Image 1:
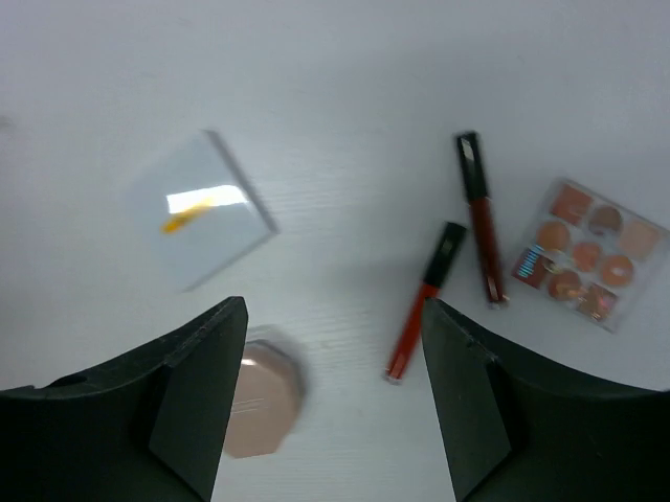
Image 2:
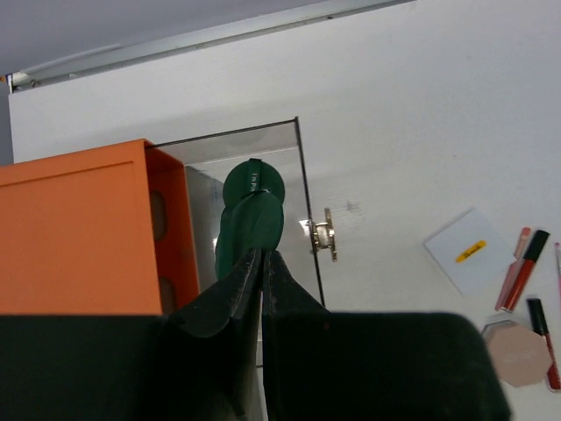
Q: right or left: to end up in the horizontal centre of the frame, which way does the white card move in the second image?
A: left
